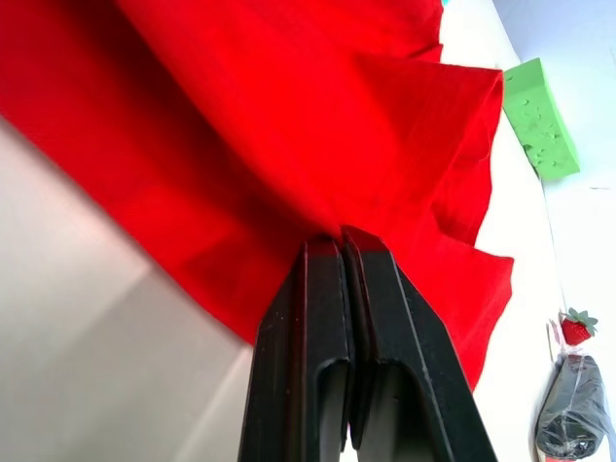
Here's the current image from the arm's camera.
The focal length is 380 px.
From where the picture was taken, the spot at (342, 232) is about 8.4 centimetres away.
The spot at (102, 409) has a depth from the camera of 8.2 centimetres.
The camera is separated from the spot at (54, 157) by 8.1 centimetres.
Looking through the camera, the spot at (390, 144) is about 13.9 centimetres away.
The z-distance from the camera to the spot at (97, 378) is 8.3 centimetres.
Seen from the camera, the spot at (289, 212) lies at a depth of 9.5 centimetres.
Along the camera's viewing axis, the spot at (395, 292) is 6.6 centimetres out.
